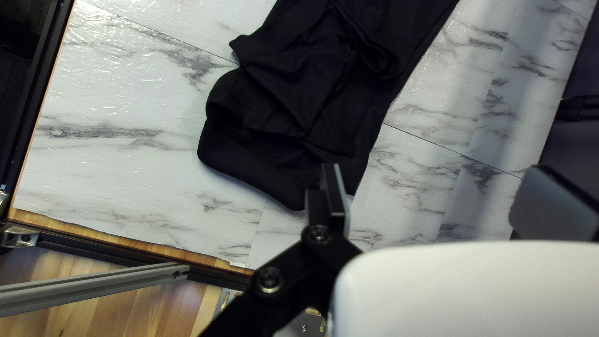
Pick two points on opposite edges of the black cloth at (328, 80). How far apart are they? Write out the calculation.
Real span ~ 23.5 cm
Endpoints: (242, 35), (386, 111)
Apparent span = sqrt((386 - 242)**2 + (111 - 35)**2) = 163 px
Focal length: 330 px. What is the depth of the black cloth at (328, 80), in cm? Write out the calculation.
Depth = focal length * real span / apparent span = 330 * 23.5 / 163 = 47.6 cm
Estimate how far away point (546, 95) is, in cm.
59.7
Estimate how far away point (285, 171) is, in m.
0.469
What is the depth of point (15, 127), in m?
0.400
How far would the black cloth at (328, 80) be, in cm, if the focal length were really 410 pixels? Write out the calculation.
Depth = focal length * real span / apparent span = 410 * 23.5 / 163 = 59.1 cm
